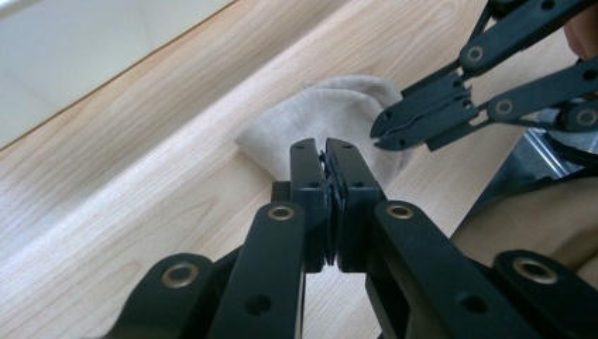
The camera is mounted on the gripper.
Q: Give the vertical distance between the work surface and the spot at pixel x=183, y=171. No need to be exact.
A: Relative to the work surface, the height of the spot at pixel x=183, y=171 is 0 cm.
